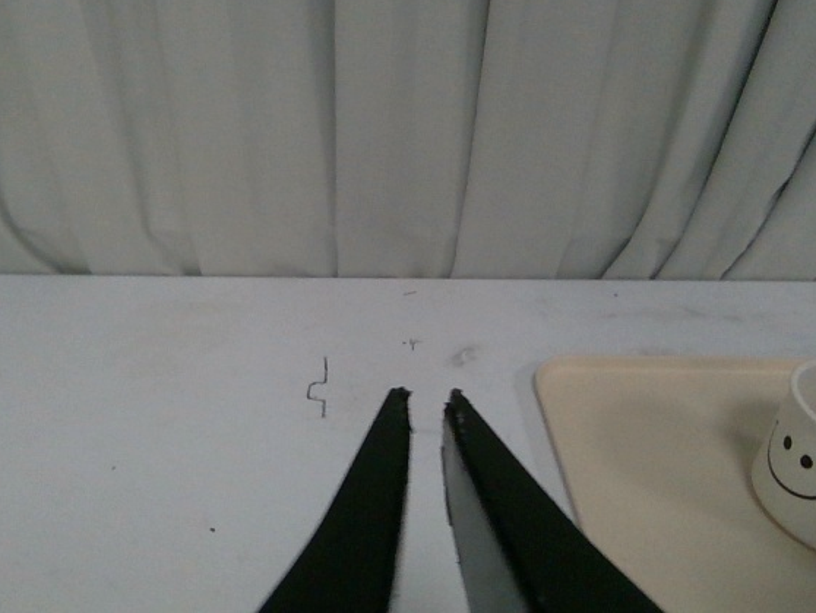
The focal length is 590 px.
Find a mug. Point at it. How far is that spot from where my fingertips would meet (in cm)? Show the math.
Where the fingertips would meet: pixel (411, 393), depth ~ 10.2 cm
Mug: pixel (793, 504), depth ~ 34.9 cm
Ahead = object depth - fingertip depth = 34.9 - 10.2 = 24.7 cm
Right of the fingertips ~ 25.2 cm
Down from the fingertips ~ 11.9 cm
Distance = sqrt(ahead**2 + right**2 + down**2) = sqrt(24.7**2 + 25.2**2 + 11.9**2) = 37.2 cm
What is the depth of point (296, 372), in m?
0.497
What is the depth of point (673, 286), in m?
0.613
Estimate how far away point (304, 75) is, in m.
0.486
